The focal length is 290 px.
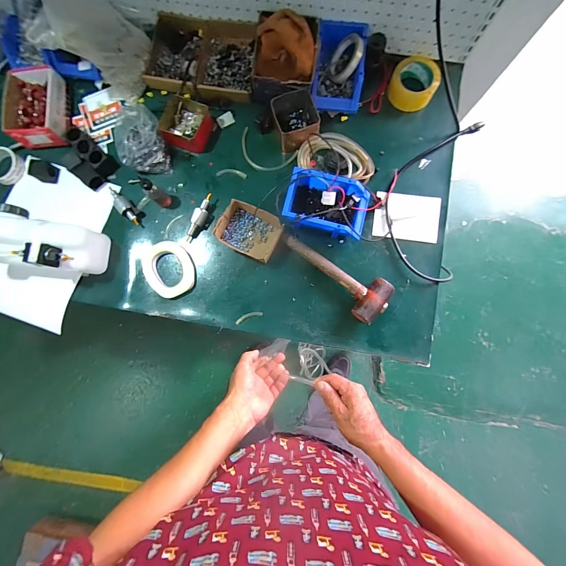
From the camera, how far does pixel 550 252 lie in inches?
49.55

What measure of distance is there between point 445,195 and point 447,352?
2.930 ft

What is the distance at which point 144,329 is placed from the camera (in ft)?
4.53

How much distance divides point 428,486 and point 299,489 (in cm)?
20.3

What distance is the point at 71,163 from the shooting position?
27.52 inches

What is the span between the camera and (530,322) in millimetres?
1279

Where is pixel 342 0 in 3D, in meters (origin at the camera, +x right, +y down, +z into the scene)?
(0.128, -0.610, 0.621)

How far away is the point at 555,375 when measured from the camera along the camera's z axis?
131.0cm

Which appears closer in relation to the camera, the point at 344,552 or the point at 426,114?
the point at 344,552

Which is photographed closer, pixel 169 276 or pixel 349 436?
pixel 349 436

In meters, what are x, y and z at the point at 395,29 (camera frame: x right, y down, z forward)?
(0.257, -0.580, 0.658)

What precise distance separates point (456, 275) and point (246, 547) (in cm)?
137.1

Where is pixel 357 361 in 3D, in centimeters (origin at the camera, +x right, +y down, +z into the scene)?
(34.7, 36.7, 135.2)

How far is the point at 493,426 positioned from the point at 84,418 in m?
1.92

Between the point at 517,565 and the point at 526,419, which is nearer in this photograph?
the point at 517,565

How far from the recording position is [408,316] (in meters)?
0.66

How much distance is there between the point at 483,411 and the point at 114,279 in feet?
5.24

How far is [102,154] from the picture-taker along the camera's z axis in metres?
0.70

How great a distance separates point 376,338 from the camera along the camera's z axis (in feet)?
2.15

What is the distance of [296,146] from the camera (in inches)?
28.37

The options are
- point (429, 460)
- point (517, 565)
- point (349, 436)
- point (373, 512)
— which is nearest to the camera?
point (373, 512)

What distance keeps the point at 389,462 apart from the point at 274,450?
169 mm

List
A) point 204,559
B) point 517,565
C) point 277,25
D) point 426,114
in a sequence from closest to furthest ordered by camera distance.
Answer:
point 204,559 → point 517,565 → point 277,25 → point 426,114
